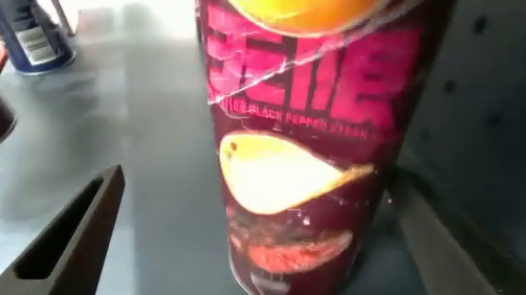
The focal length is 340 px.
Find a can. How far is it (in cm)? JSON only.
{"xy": [40, 50], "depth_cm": 35.7}
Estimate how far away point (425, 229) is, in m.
0.099
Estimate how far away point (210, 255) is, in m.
0.217
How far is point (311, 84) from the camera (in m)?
0.088
